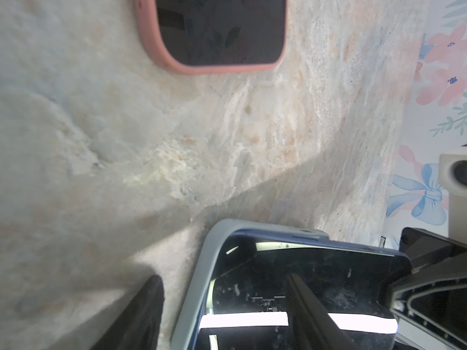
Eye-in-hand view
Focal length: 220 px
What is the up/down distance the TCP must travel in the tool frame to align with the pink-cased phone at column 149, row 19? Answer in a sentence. In the wrist camera image, the vertical offset of the pink-cased phone at column 149, row 19 from the gripper's pointing line is 3.7 inches up.
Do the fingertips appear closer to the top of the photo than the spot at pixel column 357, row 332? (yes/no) Yes.
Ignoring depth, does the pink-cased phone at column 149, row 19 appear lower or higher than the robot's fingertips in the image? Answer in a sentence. The pink-cased phone at column 149, row 19 is higher in the image.
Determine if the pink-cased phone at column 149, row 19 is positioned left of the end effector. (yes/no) yes
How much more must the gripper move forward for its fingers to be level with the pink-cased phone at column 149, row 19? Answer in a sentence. Ignoring sideways offset, the pink-cased phone at column 149, row 19 is ahead of the fingertips along the gripper's axis by 0.6 inches.
